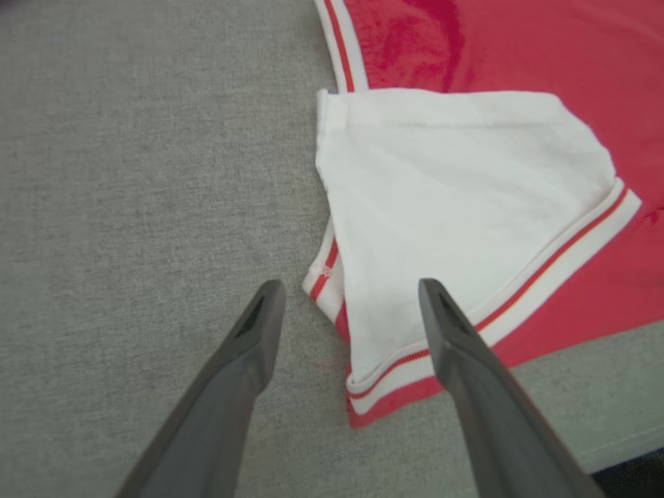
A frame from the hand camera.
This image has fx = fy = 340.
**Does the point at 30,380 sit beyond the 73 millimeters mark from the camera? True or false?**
true

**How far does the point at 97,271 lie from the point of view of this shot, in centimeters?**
approx. 14.1 centimeters

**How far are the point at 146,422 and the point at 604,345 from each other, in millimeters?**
approx. 199 millimeters

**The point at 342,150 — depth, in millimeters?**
approx. 149 millimeters

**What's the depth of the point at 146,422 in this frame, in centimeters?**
approx. 13.0 centimeters

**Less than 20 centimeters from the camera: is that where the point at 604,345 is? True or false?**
true

